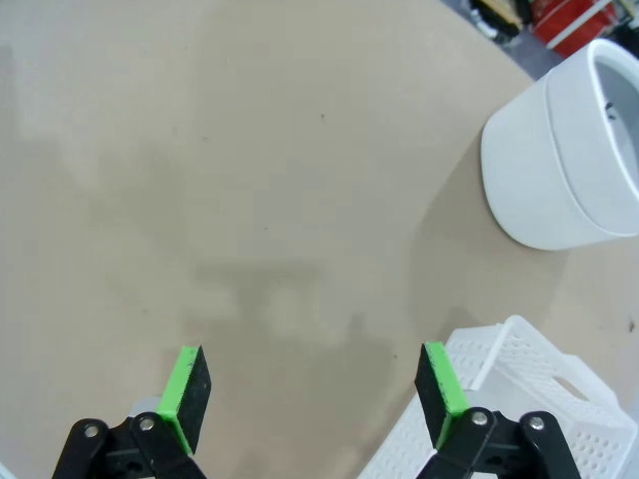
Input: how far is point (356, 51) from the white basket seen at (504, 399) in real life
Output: Approx. 31.7 centimeters
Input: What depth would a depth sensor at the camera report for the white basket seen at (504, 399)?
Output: Approx. 26.3 centimeters
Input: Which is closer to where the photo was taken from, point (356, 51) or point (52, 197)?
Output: Point (52, 197)
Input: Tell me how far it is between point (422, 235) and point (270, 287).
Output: Approx. 11.8 centimeters
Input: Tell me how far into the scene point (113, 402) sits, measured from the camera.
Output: Approx. 21.4 centimeters
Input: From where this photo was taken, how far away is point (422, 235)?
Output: Approx. 27.3 centimeters
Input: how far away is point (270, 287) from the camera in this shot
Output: Approx. 24.7 centimeters
